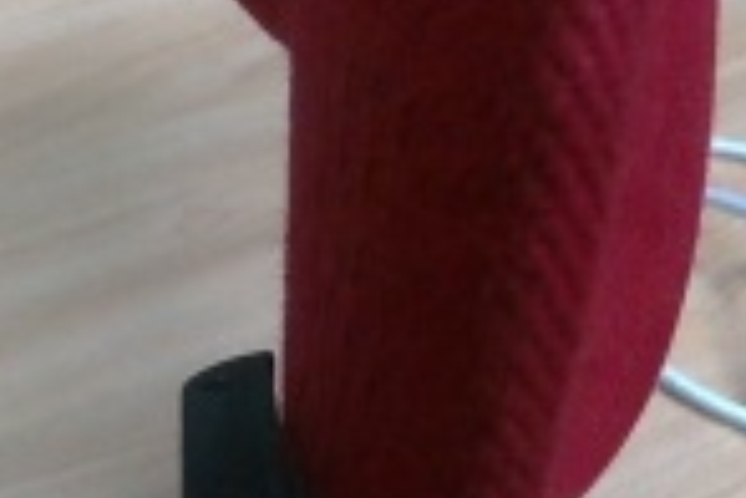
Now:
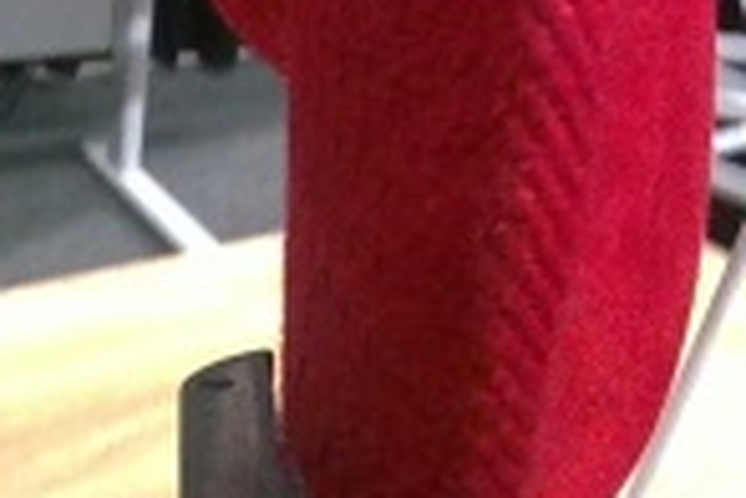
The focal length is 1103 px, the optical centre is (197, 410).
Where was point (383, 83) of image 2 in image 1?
on the gripper
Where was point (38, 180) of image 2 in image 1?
out of view
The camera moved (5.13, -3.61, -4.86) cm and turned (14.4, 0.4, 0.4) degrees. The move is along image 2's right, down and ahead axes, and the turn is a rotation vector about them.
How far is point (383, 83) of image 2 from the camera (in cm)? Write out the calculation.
Same point in image 1: it moves with the camera, so can't triangulate
Depth by eye ~ 6.6 cm
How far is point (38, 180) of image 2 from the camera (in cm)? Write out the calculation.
Same point in image 1: out of view, so can't triangulate
Depth by eye ~ 196.7 cm
